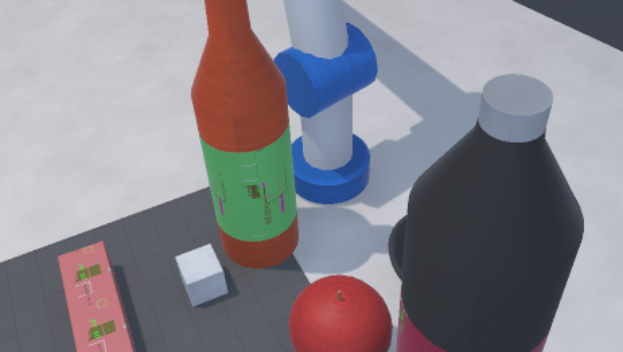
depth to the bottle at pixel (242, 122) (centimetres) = 50.8
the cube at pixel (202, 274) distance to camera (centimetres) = 59.1
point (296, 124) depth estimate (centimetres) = 78.2
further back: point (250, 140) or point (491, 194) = point (250, 140)
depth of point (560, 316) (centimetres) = 59.4
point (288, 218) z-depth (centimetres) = 61.1
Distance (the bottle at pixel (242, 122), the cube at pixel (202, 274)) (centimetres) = 15.8
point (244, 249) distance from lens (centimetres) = 61.8
